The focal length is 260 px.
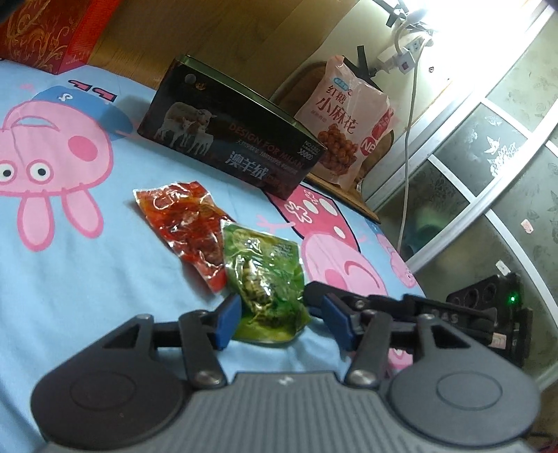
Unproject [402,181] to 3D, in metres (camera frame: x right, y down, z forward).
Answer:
(0.349, -0.172, 0.704)

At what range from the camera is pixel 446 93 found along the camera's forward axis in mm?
578

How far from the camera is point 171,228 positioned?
0.162 m

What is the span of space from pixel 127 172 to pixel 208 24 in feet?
1.101

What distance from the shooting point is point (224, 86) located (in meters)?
0.210

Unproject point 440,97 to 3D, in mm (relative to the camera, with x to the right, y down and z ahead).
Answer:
(468, -425, 591)

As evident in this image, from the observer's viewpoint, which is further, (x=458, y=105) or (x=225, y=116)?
(x=458, y=105)

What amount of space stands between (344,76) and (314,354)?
485 millimetres

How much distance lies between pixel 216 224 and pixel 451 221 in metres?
0.635

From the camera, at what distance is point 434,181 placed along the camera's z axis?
640mm

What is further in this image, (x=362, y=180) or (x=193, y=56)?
(x=362, y=180)

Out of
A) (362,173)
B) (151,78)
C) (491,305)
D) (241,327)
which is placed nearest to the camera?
(241,327)

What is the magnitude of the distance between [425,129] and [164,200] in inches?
29.19

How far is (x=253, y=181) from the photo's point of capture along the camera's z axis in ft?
0.969

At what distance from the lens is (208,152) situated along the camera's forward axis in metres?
0.253

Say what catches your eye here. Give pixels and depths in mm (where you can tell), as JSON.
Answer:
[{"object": "hanging cable", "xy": [406, 139]}, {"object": "red snack packet", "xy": [188, 219], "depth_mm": 173}, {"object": "green snack packet", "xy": [261, 271], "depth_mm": 164}, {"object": "blue cartoon-pig bedsheet", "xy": [69, 271], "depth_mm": 96}, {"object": "pink snack bag", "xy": [349, 122], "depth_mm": 471}]

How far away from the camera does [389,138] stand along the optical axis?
660 millimetres

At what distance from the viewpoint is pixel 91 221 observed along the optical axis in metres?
0.123
